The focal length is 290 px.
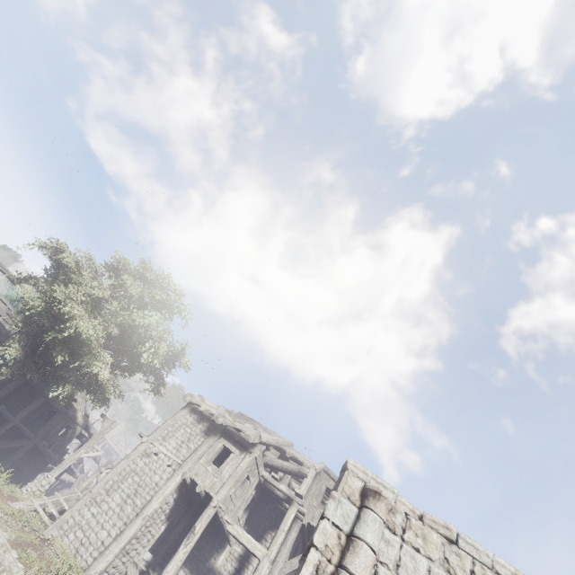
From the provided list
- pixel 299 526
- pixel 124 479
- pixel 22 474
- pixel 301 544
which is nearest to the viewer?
pixel 124 479

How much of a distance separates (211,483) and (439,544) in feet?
34.1

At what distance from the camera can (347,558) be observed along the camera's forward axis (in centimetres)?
604

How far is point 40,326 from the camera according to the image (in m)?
14.4

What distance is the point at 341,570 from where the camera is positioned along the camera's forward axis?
5.93 m

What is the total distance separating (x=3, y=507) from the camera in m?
11.4

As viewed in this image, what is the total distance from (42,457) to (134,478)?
1532 cm

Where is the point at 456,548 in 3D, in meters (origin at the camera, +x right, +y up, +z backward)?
(3.83, -5.90, -6.50)

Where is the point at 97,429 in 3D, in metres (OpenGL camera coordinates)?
(-36.35, -27.07, -55.00)

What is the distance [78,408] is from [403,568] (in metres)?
31.2

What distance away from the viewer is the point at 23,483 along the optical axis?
15758 millimetres

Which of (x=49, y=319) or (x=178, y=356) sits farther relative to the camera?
(x=178, y=356)

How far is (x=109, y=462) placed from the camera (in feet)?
82.3

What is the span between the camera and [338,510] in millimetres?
6875

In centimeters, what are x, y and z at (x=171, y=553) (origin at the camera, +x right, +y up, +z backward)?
(-588, -1346, -1453)

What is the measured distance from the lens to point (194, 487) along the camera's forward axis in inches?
563

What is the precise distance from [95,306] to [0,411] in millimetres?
10885

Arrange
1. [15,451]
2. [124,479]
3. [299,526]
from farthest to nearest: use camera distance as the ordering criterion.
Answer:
[15,451]
[299,526]
[124,479]

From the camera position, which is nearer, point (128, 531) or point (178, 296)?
point (128, 531)

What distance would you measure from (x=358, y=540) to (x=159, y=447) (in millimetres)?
11931

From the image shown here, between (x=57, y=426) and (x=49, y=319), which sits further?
(x=57, y=426)

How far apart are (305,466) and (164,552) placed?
7.87 m

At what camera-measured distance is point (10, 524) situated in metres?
10.5
